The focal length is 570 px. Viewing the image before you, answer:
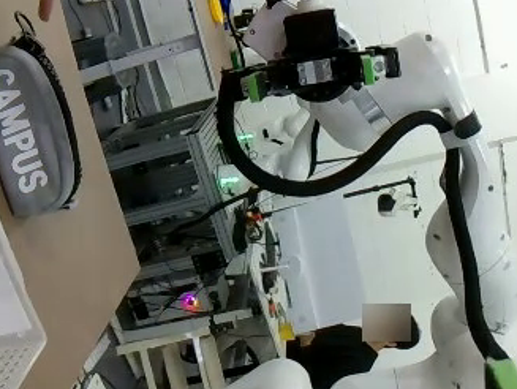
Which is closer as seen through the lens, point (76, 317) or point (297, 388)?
point (76, 317)

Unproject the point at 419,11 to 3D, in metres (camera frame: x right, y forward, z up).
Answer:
(1.079, 3.699, 1.265)

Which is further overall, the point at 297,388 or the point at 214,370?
the point at 214,370

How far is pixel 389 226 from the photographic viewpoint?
4.066 m

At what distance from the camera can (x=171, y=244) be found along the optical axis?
9.656 ft

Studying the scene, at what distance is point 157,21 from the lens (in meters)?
3.750

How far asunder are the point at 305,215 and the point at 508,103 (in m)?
1.792

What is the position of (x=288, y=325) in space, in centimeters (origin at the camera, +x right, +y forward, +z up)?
(14.2, 275.6, -63.6)

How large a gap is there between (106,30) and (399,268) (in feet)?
8.718

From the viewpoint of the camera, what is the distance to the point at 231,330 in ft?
9.730

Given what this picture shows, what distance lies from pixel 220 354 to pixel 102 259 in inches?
89.40

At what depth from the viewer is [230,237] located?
272.1 centimetres

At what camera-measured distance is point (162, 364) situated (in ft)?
9.833

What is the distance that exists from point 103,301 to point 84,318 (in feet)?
0.239

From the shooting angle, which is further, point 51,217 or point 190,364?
point 190,364

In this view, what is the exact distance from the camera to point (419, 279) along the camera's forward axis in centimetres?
417.9

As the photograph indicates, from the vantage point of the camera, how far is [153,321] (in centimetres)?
292.3
